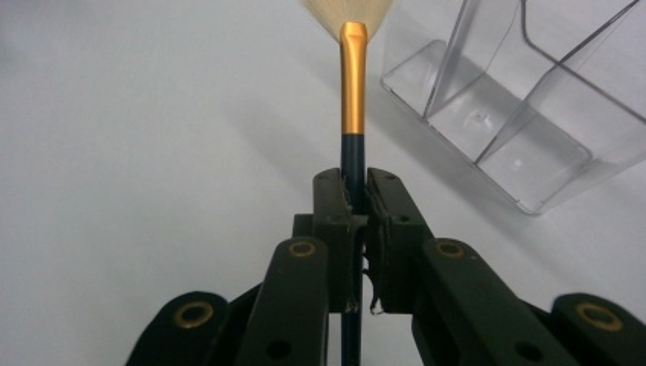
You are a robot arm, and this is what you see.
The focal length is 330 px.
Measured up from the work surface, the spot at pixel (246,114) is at 0 cm.
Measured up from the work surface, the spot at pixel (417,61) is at 4 cm.
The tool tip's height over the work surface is 8 cm.
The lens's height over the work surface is 18 cm.
